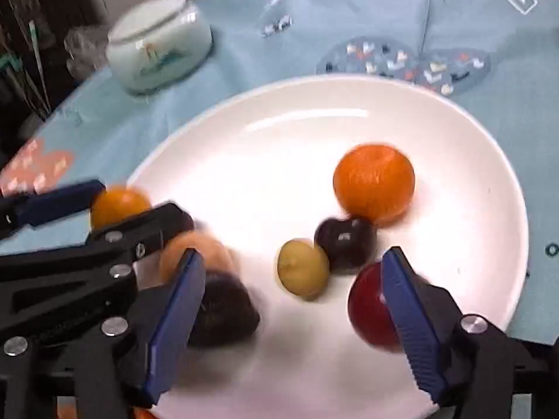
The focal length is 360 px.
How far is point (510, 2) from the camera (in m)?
0.358
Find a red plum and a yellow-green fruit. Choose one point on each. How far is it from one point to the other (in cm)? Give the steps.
Red plum: at (371, 306), depth ≈ 13.9 cm
Yellow-green fruit: at (303, 269), depth ≈ 16.8 cm
Difference across the image ≈ 2.9 cm
Depth difference = 16.8 - 13.9 = 2.9 cm
Straight-line distance = √(difference across the image² + depth difference²) = √(2.9² + 2.9²) = 4.1 cm
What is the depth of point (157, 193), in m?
0.251
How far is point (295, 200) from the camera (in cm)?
23.3
